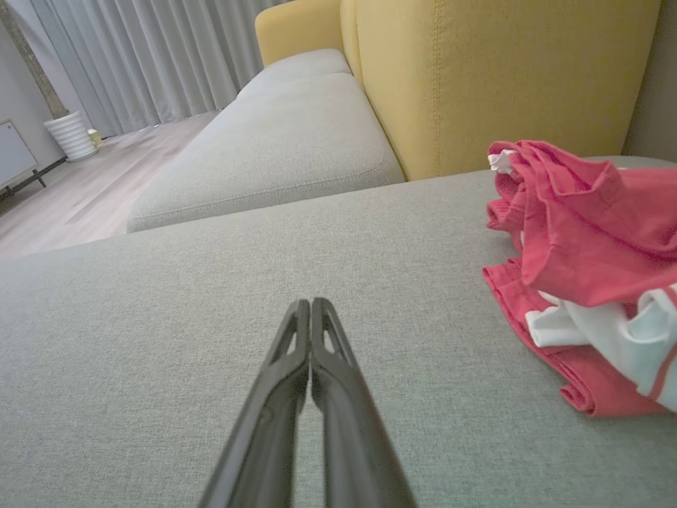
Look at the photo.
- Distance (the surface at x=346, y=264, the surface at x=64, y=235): 72.3in
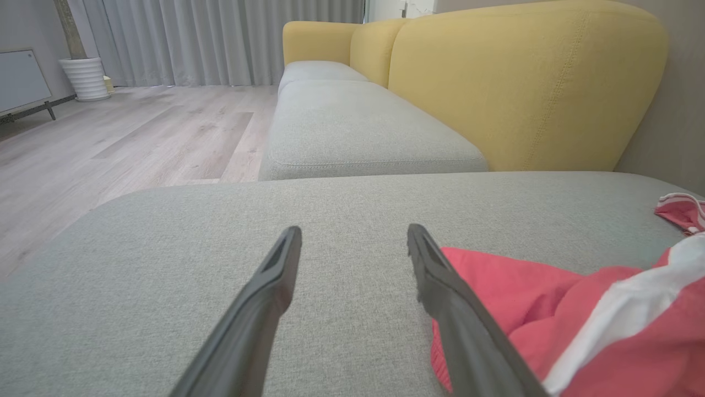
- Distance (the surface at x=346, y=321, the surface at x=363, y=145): 18.9in
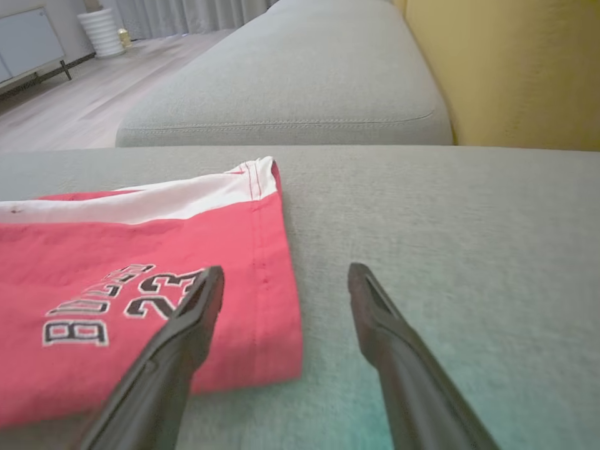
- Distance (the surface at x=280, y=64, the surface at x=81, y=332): 21.8in
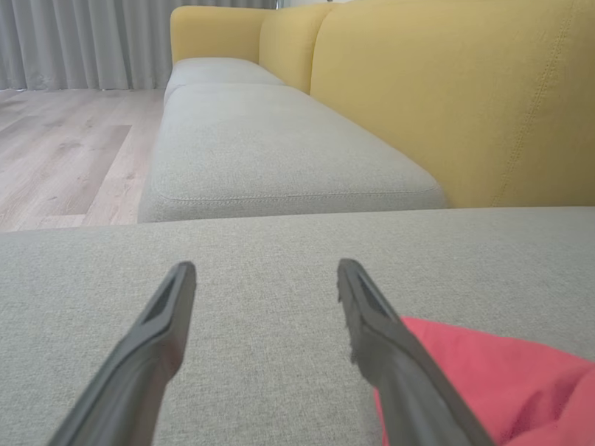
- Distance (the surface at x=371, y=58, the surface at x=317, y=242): 33.3in
